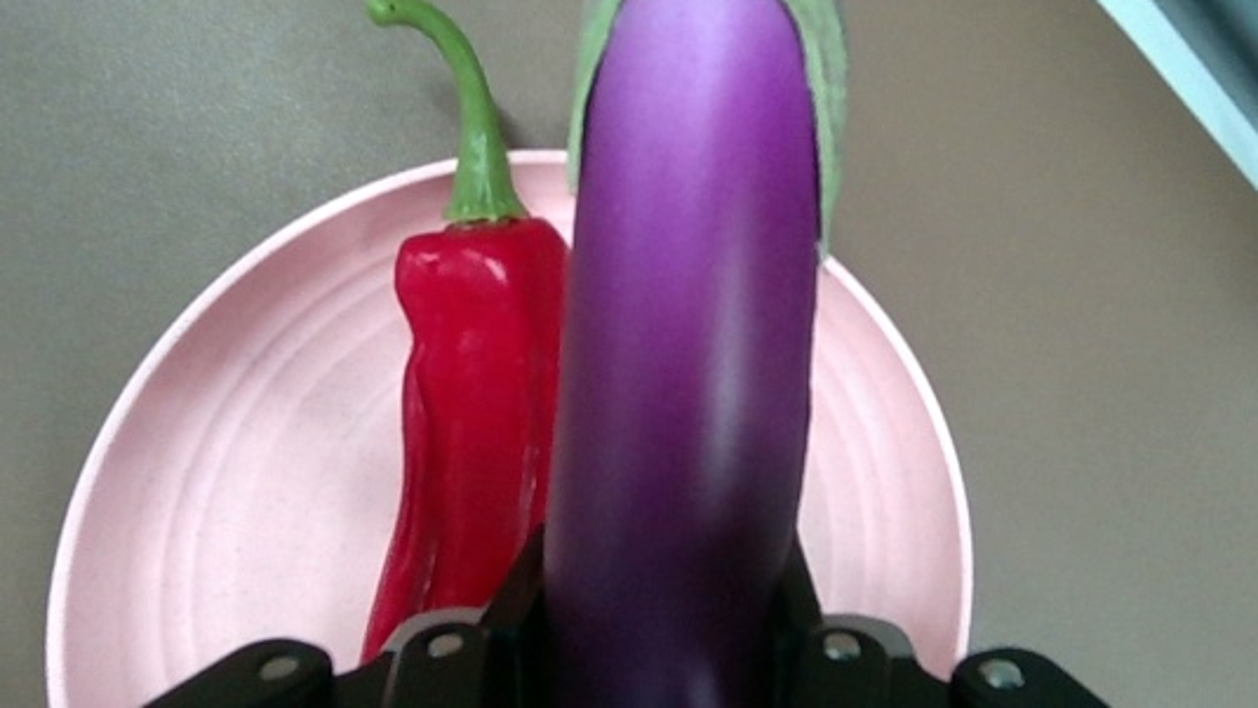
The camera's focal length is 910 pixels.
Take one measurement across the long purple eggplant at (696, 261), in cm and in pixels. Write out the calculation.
Actual span: about 3.2 cm
Edges: (575, 249), (816, 274)
Span in pixels = sqrt((816 - 575)^2 + (274 - 249)^2) = 242 px
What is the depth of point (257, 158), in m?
0.216
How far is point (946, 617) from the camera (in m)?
0.224
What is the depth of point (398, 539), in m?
0.187
